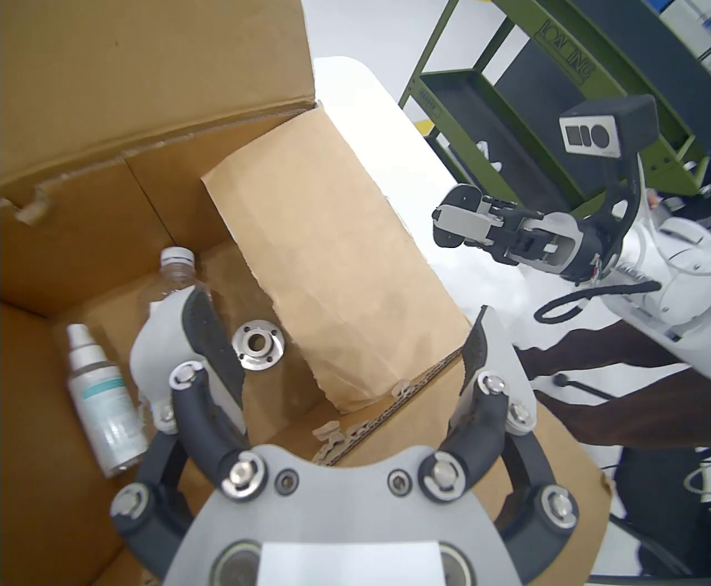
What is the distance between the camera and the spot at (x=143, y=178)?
The depth of the spot at (x=143, y=178) is 0.198 meters.
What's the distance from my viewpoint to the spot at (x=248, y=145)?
The scene depth at the spot at (x=248, y=145) is 0.225 meters.
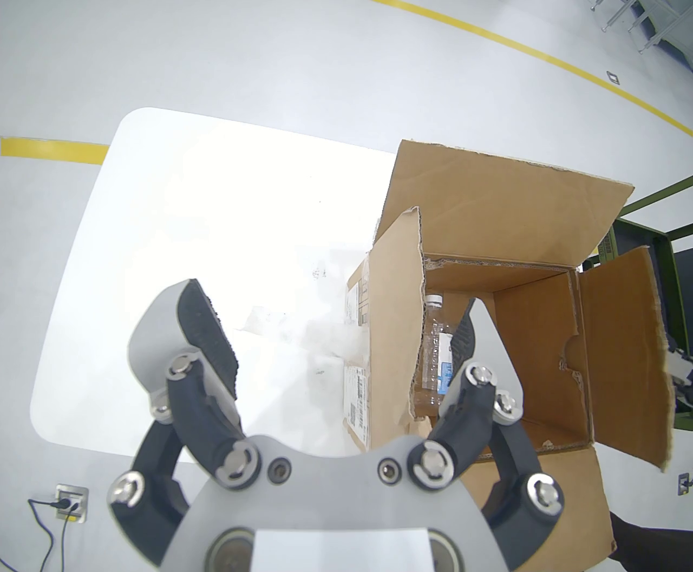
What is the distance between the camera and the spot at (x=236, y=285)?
The depth of the spot at (x=236, y=285) is 0.429 meters.
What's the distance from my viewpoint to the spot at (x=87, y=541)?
The scene depth at the spot at (x=87, y=541) is 0.752 meters.
